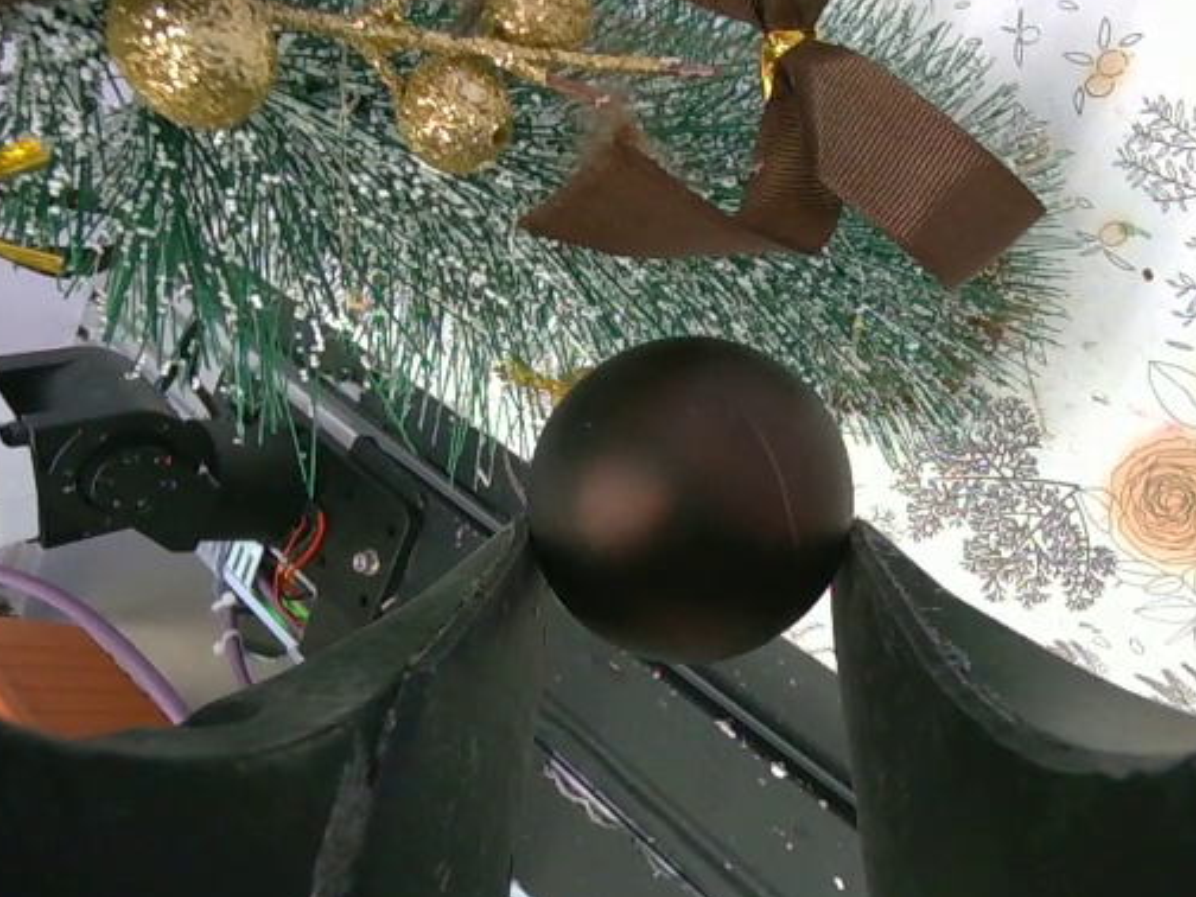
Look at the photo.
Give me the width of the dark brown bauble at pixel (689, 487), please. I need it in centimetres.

Side to side, the width of the dark brown bauble at pixel (689, 487) is about 5 centimetres.

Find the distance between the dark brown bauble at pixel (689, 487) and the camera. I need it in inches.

Looking through the camera, the dark brown bauble at pixel (689, 487) is about 5 inches away.

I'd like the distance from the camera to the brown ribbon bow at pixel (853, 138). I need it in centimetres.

The depth of the brown ribbon bow at pixel (853, 138) is 15 centimetres.

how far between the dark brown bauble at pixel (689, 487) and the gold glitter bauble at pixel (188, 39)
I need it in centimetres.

Measured in 3D, the distance from the dark brown bauble at pixel (689, 487) to the gold glitter bauble at pixel (188, 39) is 7 centimetres.

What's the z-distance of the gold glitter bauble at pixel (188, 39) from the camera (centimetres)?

From where the picture was taken, the gold glitter bauble at pixel (188, 39) is about 9 centimetres away.

